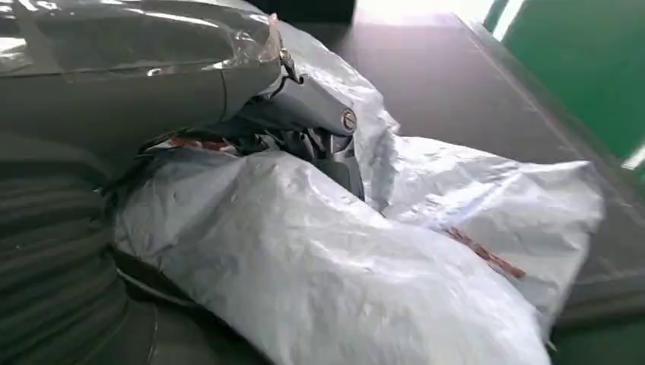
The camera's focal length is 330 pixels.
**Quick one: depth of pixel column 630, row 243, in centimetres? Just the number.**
22.2

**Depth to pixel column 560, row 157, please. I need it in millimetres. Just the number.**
270

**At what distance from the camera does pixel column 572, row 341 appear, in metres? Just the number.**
0.172

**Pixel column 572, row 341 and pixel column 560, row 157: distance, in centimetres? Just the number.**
15.7

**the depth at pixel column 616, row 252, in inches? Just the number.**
8.5

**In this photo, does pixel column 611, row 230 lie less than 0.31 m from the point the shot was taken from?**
yep

